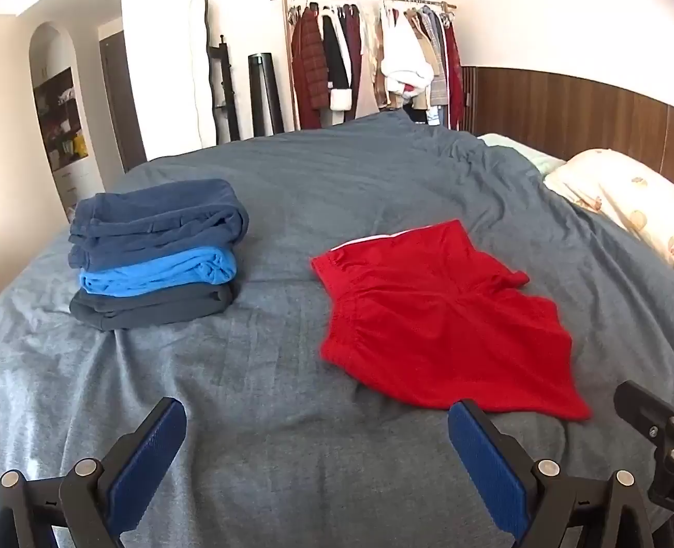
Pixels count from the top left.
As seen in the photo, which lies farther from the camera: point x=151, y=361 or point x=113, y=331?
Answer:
point x=113, y=331
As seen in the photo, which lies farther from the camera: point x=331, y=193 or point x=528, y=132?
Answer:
point x=528, y=132
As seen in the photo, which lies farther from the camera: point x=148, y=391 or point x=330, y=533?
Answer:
point x=148, y=391
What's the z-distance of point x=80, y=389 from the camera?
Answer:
roughly 24.0 centimetres
